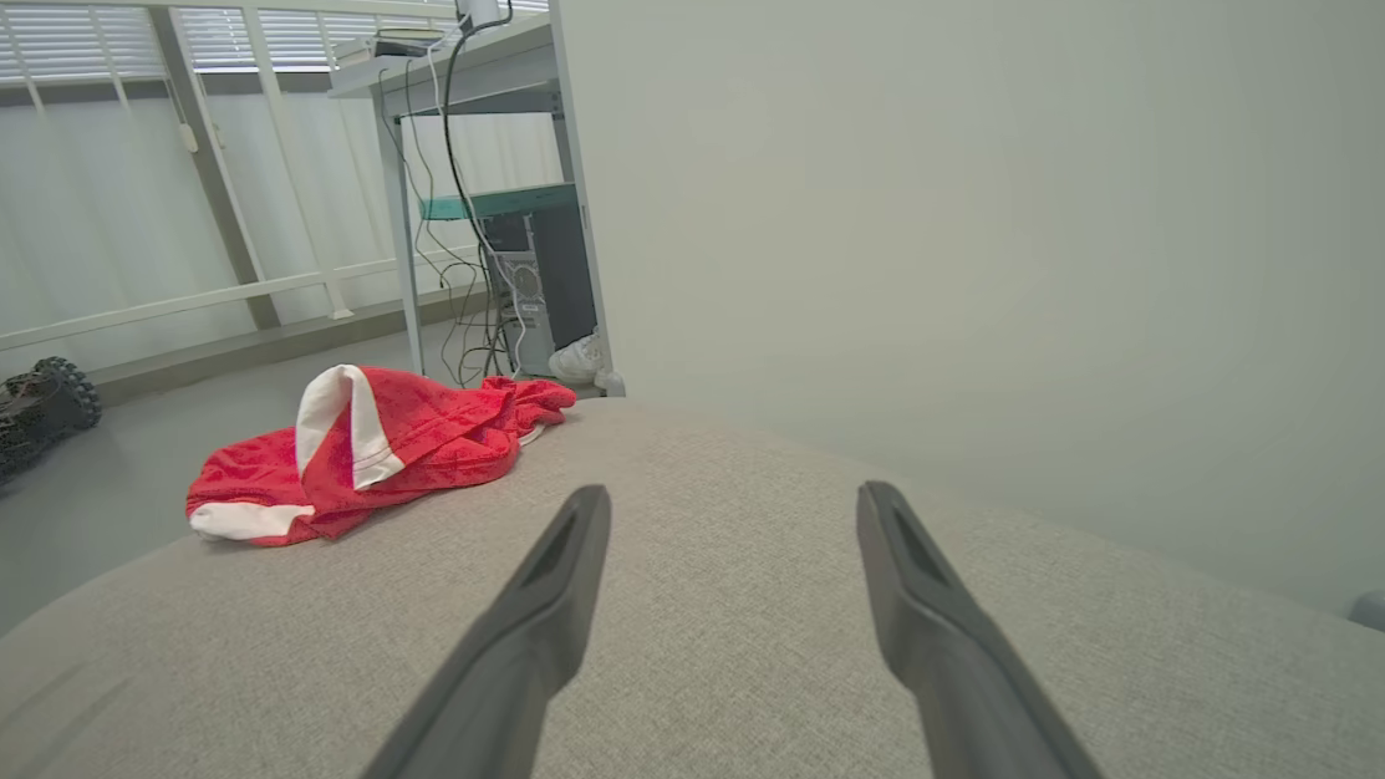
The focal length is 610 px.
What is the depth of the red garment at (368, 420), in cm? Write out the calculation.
True size ≈ 8.8 cm
Edge pixels: (348, 366), (398, 503)
Size in the image = √((398 - 348)² + (503 - 366)²) = 146 px
Distance from the camera = focal length · true size / size in the image = 610 · 8.8 / 146 = 36.8 cm
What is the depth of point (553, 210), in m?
1.490
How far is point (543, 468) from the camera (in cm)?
42.6
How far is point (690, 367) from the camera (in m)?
0.884
